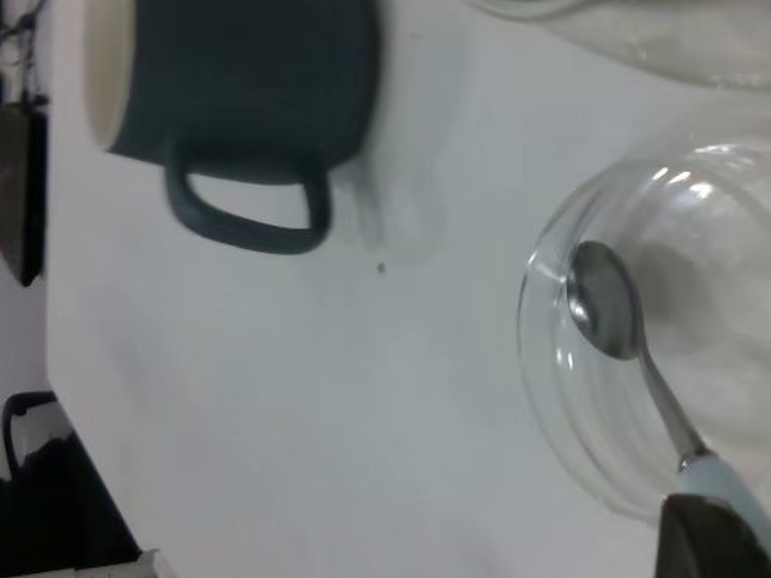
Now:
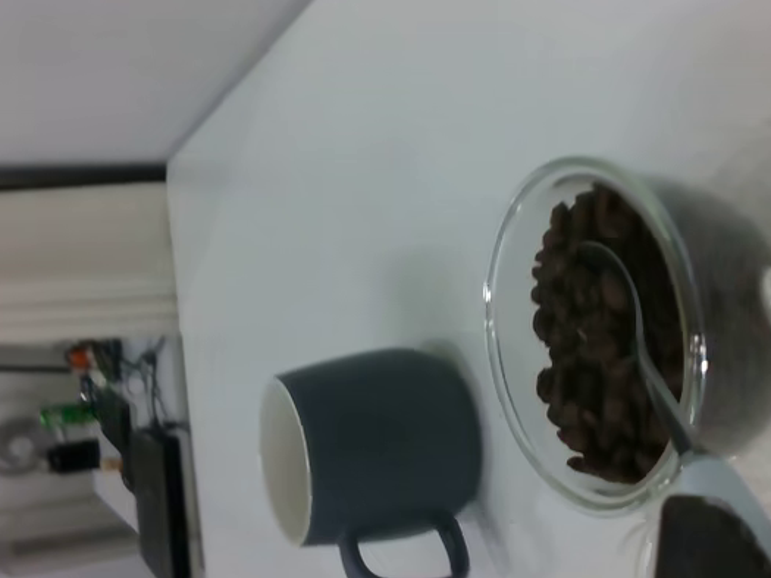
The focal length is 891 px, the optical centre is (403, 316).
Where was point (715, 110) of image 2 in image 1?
out of view
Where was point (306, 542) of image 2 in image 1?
[116, 145]
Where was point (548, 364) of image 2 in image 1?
out of view
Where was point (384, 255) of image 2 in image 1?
out of view
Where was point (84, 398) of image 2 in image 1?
out of view
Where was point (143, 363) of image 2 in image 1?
[21, 27]
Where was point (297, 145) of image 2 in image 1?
out of view
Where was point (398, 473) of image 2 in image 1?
[261, 80]
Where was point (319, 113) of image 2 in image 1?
out of view
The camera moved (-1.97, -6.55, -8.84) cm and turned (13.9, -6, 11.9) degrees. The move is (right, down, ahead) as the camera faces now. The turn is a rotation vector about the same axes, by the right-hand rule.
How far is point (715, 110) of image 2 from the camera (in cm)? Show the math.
In image 1: out of view, so can't triangulate
Estimated depth ≈ 27.1 cm
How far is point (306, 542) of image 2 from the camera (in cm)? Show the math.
In image 1: (116, 145)
Lens distortion: small
Without the rotation = (116, 145) rotated by (-13.9, 6, -11.9) degrees = (212, 414)
Disparity in y = 414 - 542 = -128 px
Pixels from centre = 414 - 316 = 98 px
Depth = (focal length · move down - pixels from centre · move ahead) / disparity = (891 · (-6.55) - 98 · (-8.84)) / (-128) = (-5836.05 - (-866.32)) / (-128) = -4969.73 / (-128) = 38.8 cm
